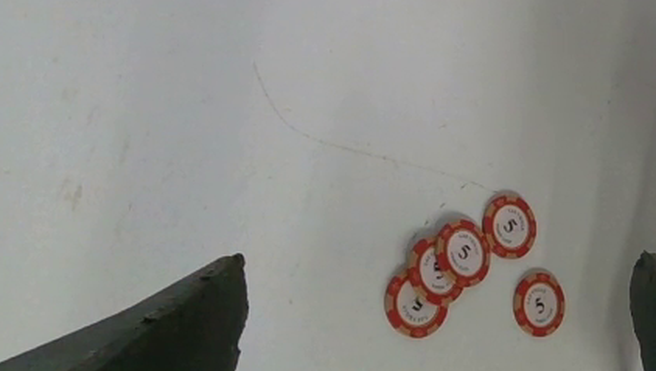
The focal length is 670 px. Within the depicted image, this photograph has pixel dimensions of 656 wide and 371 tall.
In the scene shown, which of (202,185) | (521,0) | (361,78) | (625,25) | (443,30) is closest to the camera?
(202,185)

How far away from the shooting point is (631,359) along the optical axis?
42.9 cm

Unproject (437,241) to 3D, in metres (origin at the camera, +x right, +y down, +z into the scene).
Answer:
(0.063, 0.032, 0.376)

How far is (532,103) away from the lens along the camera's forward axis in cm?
42.2

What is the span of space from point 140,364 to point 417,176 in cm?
29.3

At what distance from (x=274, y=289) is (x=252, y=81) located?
106 millimetres

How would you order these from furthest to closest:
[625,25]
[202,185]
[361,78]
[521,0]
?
1. [625,25]
2. [521,0]
3. [361,78]
4. [202,185]

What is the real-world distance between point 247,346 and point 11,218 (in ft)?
0.383

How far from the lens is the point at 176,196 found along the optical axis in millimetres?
331

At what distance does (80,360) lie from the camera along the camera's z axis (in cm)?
9.3

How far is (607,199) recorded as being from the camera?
0.437m

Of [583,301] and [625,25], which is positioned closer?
[583,301]

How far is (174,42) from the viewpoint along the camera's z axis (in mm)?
340

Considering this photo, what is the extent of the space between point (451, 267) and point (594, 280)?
0.387 ft

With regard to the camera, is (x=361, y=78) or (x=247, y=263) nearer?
(x=247, y=263)

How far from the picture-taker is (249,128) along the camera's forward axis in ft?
1.141

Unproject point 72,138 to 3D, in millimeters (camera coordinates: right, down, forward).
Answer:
(-110, -21, 317)

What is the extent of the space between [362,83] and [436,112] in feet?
0.160

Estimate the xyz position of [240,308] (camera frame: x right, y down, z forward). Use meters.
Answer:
(-0.018, 0.026, 0.149)

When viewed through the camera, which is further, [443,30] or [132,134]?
[443,30]

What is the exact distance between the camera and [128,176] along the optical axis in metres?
0.324

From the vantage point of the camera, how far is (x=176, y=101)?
336mm

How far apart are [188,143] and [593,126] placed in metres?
0.269
